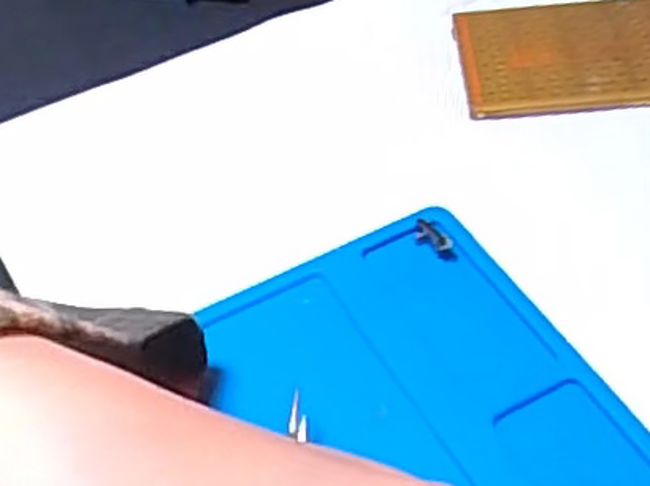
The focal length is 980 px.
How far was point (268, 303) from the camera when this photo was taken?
26.3cm

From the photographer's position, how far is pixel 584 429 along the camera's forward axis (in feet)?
0.745

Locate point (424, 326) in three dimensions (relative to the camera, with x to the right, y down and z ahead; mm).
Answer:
(26, 22, 254)

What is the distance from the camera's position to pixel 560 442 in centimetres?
22.6

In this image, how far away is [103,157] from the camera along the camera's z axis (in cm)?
36.2

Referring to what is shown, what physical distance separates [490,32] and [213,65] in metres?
0.099

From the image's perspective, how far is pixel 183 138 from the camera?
14.56 inches

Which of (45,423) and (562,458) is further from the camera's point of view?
(562,458)

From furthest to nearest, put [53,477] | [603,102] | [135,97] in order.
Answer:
1. [135,97]
2. [603,102]
3. [53,477]

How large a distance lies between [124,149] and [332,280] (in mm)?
132

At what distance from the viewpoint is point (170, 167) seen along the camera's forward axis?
0.375 meters

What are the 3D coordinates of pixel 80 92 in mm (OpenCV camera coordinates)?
(-83, -51, 337)

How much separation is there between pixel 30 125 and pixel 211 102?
6.5cm

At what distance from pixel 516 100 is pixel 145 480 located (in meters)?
0.199

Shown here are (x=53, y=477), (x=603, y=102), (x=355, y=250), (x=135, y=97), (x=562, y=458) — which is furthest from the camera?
(x=135, y=97)

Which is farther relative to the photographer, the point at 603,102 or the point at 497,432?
the point at 603,102

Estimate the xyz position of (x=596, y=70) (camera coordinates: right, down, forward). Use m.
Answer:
(0.087, -0.055, 0.311)

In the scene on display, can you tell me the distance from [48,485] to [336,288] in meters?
0.127

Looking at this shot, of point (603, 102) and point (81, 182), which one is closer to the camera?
point (603, 102)

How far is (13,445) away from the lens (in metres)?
0.151

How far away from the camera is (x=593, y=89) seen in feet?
1.009

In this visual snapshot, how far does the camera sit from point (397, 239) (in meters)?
0.273
